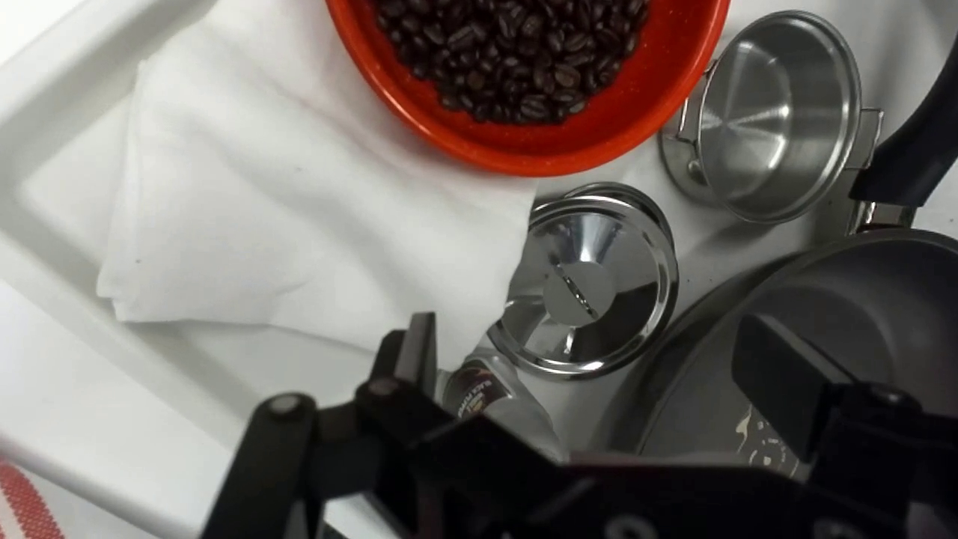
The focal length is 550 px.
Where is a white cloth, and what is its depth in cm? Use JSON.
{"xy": [301, 223], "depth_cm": 20.1}
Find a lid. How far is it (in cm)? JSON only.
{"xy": [593, 287], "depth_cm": 28.0}
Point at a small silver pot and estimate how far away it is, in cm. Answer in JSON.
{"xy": [760, 159], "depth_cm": 30.6}
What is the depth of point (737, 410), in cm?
34.4
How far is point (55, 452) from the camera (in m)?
0.225
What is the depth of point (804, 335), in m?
0.346
